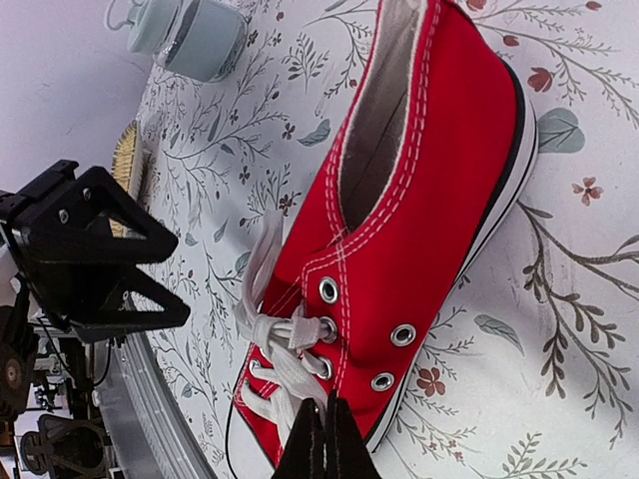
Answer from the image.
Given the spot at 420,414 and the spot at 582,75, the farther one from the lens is the spot at 420,414.
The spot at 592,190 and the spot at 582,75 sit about 4.7 cm from each other.
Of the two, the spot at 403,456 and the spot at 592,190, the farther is the spot at 403,456.
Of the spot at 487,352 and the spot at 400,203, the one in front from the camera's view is the spot at 400,203.
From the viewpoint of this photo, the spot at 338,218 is 11.1 cm away.
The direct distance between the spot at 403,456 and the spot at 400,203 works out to 12.7 cm.
